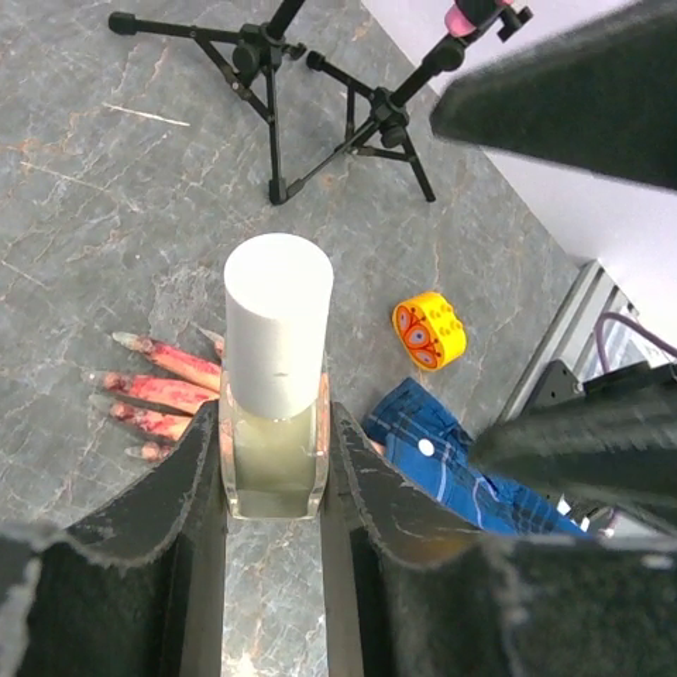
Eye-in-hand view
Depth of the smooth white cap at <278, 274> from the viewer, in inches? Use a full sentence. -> In camera coordinates, the smooth white cap at <278, 274> has a depth of 3.4 inches.
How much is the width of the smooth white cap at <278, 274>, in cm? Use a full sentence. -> The estimated width of the smooth white cap at <278, 274> is 1.5 centimetres.
